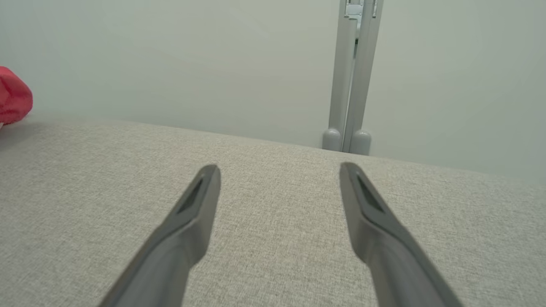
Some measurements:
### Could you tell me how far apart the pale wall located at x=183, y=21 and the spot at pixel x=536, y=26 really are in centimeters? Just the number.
56.3

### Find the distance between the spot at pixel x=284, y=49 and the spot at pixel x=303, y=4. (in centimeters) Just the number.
8.4

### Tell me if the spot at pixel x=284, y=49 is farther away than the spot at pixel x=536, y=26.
Yes.

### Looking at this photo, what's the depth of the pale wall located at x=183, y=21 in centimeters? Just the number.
57.5

